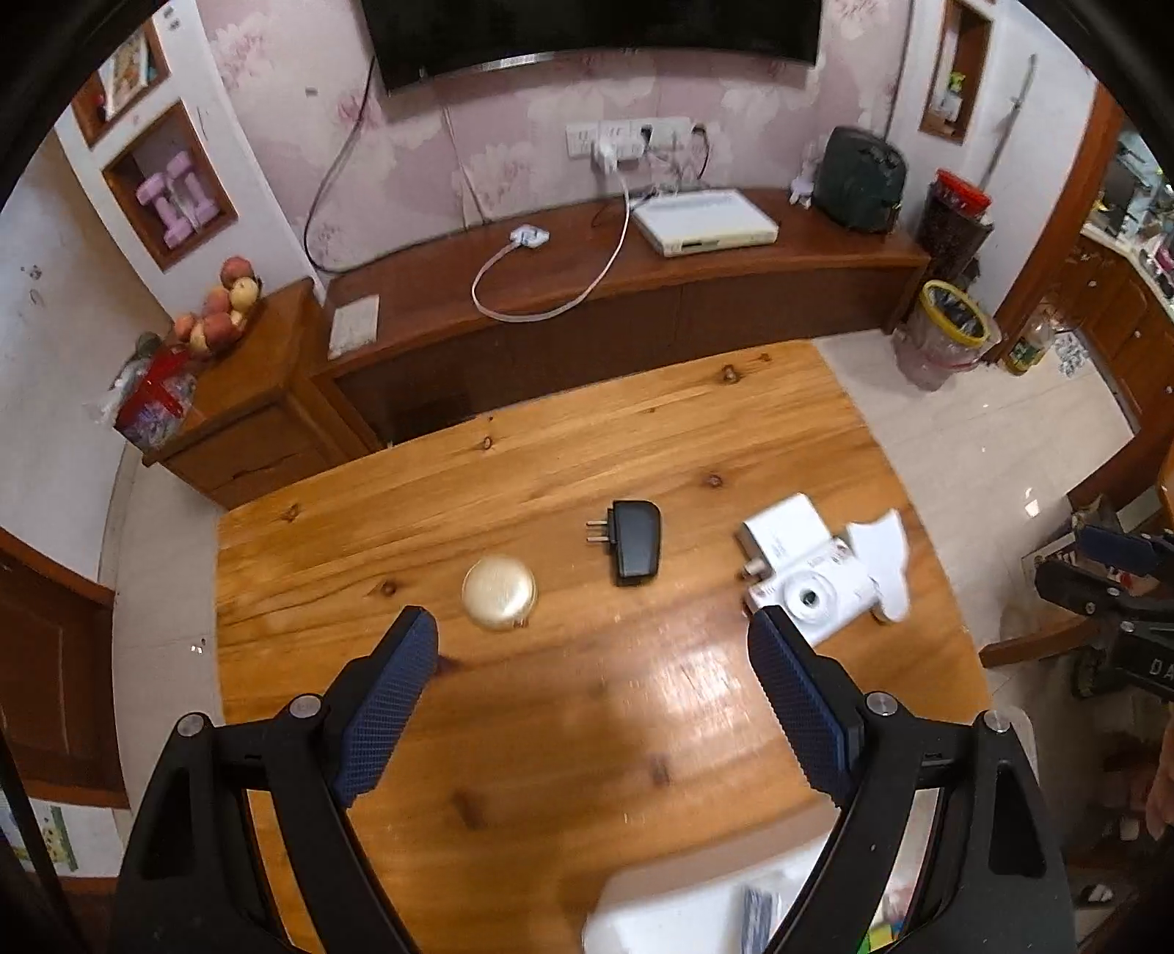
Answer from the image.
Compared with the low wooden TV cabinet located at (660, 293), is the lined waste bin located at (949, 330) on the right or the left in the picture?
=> Right.
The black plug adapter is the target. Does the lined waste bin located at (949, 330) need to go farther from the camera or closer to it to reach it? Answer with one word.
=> Closer.
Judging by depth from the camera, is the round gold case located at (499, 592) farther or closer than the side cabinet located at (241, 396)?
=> Closer.
